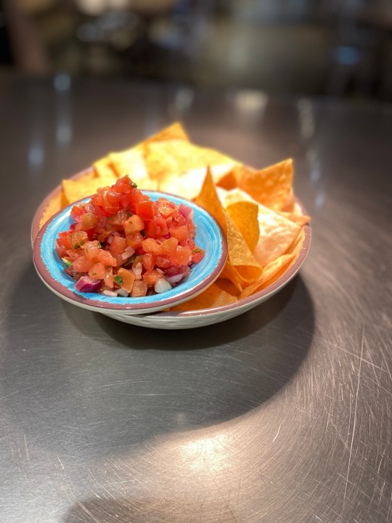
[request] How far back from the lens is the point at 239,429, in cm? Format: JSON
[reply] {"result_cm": 49.8}
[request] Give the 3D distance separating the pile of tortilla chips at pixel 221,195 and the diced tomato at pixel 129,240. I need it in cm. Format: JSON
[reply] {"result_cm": 12.9}
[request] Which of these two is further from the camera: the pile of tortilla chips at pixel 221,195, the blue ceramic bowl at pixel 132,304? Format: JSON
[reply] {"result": "pile of tortilla chips"}
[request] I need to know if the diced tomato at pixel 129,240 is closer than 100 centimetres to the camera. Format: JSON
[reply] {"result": true}
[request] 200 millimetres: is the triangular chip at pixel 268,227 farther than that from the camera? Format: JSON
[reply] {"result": true}
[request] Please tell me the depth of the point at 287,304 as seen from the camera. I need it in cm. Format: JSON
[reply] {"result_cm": 59.6}
